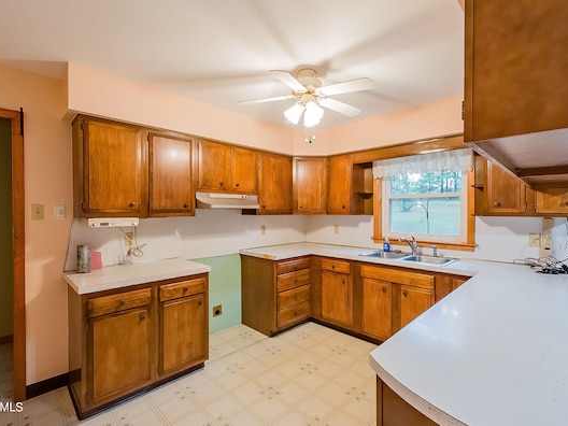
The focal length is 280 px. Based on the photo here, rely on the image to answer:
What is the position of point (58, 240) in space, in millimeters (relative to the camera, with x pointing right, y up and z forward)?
(-1839, -224, 2299)

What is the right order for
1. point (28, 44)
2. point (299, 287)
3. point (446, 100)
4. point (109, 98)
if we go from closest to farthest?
point (28, 44), point (109, 98), point (446, 100), point (299, 287)

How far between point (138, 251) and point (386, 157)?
281 centimetres

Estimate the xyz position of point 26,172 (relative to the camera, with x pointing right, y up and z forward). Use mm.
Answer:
(-1980, 310, 2163)

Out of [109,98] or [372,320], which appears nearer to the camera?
[109,98]

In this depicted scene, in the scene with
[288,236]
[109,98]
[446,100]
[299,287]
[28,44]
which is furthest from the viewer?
[288,236]

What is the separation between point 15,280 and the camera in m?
2.12

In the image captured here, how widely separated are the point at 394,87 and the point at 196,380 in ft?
9.93

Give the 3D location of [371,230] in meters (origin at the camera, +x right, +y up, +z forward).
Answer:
(1.13, -0.23, 3.67)

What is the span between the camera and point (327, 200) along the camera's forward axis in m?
3.77

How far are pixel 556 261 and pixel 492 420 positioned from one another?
2.44m

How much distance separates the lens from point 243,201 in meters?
3.14

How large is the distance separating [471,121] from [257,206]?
2.64 meters

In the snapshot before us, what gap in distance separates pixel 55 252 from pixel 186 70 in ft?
5.91

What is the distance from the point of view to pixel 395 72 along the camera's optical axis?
7.29 feet

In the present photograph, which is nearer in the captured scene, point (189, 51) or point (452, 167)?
point (189, 51)

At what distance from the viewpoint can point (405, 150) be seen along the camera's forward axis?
3107 mm

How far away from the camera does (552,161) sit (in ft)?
3.77

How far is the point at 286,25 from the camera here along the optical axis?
1663 mm

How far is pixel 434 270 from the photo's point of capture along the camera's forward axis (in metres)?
2.59

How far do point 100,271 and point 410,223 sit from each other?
10.6 feet

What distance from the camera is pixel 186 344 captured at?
2.42 meters

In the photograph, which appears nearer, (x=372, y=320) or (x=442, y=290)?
(x=442, y=290)
